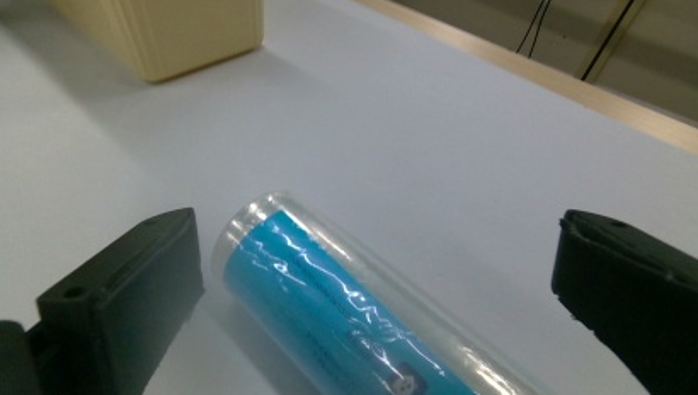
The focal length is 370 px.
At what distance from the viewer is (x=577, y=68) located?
1.337 metres

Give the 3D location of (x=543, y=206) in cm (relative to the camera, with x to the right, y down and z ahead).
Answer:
(13.6, 0.7, 26.0)

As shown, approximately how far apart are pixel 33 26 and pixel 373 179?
41.2 cm

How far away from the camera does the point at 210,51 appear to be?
0.341 meters

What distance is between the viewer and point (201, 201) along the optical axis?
0.240 metres

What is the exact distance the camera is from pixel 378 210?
0.807 feet

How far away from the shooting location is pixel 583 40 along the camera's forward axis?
1278mm

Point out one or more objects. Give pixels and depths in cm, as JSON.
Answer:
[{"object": "roll", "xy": [349, 307], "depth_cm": 14.0}]

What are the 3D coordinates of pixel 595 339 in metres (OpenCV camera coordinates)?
(0.129, 0.075, 0.195)

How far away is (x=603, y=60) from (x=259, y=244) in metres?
1.523

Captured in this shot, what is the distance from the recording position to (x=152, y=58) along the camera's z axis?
0.306 m

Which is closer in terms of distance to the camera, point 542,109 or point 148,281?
point 148,281

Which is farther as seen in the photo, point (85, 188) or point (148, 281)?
point (85, 188)

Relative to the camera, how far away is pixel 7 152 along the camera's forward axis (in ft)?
0.841

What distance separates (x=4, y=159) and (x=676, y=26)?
157.2 centimetres

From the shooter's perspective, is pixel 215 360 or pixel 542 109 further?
pixel 542 109

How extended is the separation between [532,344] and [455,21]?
5.088ft

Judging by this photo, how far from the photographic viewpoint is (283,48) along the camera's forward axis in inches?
15.51
